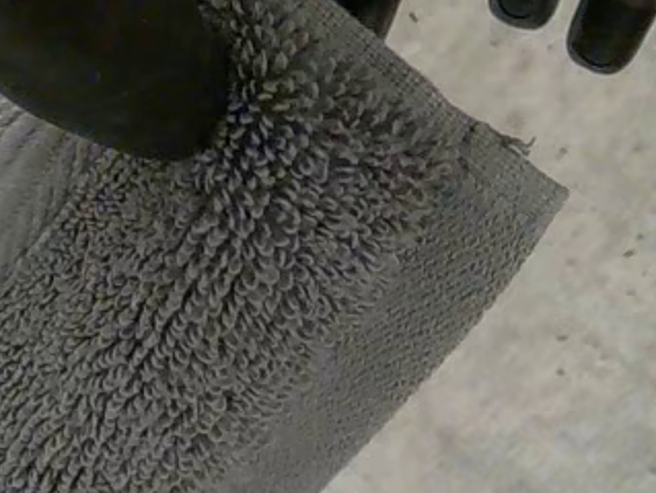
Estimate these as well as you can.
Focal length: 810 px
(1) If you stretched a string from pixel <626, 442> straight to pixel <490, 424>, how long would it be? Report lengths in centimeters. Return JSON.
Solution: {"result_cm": 10.5}
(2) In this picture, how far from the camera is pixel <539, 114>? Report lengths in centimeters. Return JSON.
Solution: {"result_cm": 67.5}
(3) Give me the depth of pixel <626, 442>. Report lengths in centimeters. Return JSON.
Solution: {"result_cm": 64.6}
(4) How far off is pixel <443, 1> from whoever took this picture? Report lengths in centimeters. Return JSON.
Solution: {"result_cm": 70.3}
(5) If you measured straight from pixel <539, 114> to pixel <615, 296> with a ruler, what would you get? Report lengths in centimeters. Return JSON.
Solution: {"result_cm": 16.0}
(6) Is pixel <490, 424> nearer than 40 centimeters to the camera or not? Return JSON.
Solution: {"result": false}
